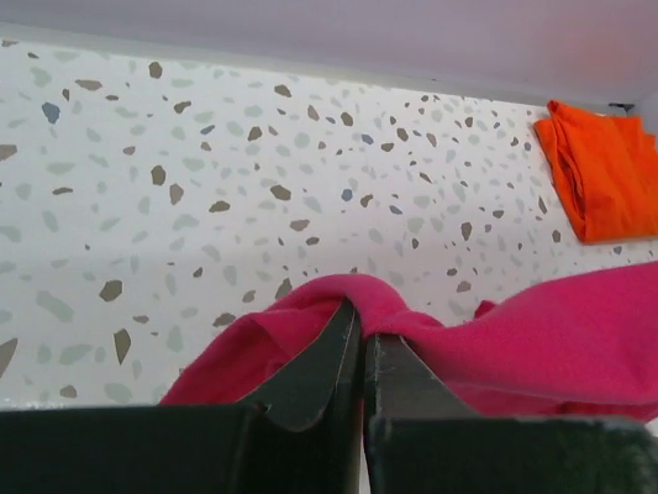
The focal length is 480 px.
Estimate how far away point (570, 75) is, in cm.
72.9
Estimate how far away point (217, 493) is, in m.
0.031
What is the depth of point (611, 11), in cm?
61.2
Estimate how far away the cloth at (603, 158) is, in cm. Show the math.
Real size ≈ 19.8 cm
Edge pixels: (581, 110), (638, 236)
Size in the image = √((638 - 581)² + (236 - 110)²) = 138 px
Distance from the camera = focal length × real size / size in the image = 480 × 19.8 / 138 = 68.9 cm
